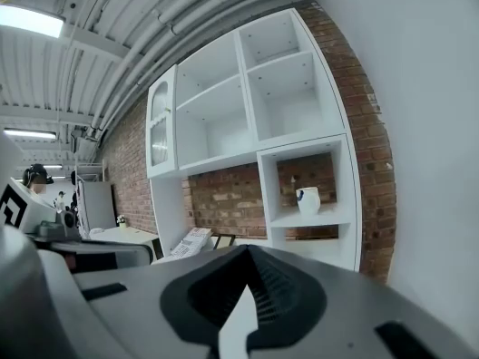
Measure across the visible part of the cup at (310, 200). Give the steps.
Actual size ≈ 7.8 cm
Edge pixels: (297, 203), (320, 199)
Size in pixels = sqrt((320 - 297)^2 + (203 - 199)^2) = 23 px
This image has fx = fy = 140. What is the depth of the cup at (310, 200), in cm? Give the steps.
Depth = focal length * actual size / size in pixels = 140 * 7.8 / 23 = 47.5 cm
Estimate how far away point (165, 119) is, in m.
0.653
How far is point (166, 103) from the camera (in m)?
0.651
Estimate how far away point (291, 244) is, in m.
0.635
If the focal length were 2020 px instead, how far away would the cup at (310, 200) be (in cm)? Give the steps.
Depth = focal length * actual size / size in pixels = 2020 * 7.8 / 23 = 685.0 cm
